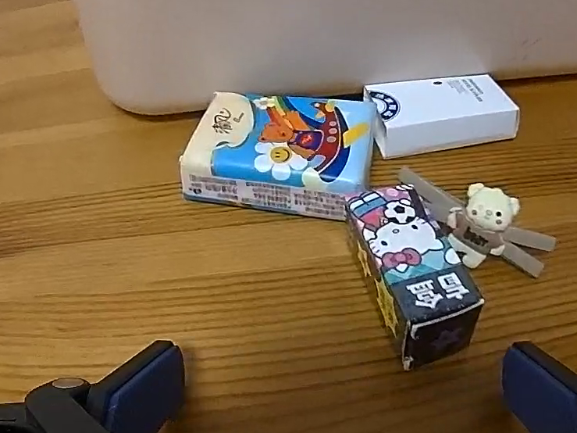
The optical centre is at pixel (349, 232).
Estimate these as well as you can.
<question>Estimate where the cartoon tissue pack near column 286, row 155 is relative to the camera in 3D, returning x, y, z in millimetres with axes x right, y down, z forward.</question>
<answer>(-19, -18, 194)</answer>
